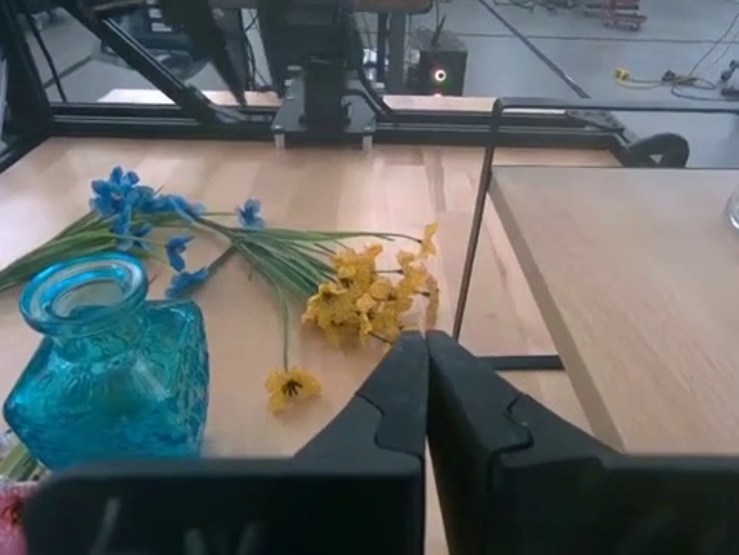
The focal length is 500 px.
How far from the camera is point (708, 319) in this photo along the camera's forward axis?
0.16m

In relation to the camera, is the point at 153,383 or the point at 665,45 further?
the point at 665,45

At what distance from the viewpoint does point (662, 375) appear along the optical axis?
13.8 centimetres

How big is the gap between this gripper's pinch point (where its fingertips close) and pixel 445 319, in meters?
0.27

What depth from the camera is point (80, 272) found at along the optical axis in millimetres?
208

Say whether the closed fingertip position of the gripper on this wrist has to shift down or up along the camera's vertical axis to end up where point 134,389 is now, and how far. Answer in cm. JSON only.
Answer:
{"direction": "down", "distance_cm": 2.6}

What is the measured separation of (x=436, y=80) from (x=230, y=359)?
2.50 metres

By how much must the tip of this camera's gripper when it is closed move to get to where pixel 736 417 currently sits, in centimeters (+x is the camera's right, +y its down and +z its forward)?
(8.3, 1.8, 1.8)

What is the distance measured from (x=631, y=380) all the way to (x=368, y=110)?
0.56m

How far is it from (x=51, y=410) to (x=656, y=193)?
0.27 m

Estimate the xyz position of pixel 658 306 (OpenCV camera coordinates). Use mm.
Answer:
(95, 9, 162)

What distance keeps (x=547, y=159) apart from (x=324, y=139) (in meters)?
0.27

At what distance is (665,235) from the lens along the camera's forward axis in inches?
7.77

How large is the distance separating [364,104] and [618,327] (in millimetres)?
553

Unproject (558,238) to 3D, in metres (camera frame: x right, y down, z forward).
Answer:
(0.074, -0.015, 0.194)

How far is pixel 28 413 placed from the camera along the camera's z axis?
194mm

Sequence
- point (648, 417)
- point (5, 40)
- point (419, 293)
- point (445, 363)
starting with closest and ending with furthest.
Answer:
point (445, 363)
point (648, 417)
point (419, 293)
point (5, 40)

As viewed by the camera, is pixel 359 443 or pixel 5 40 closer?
pixel 359 443

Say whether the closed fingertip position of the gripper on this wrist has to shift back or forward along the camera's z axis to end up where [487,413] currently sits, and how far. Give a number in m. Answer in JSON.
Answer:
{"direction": "back", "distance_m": 0.040}

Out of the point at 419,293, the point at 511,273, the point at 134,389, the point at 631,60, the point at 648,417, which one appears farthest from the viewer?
the point at 631,60

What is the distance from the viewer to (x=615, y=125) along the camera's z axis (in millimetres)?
633

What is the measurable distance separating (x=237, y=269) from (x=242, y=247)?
18 millimetres

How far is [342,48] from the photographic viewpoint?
562 mm

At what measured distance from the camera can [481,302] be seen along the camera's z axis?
15.22 inches

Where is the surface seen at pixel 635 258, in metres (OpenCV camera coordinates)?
(0.099, -0.007, 0.184)

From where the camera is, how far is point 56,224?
46.7cm

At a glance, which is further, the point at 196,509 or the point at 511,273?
the point at 511,273
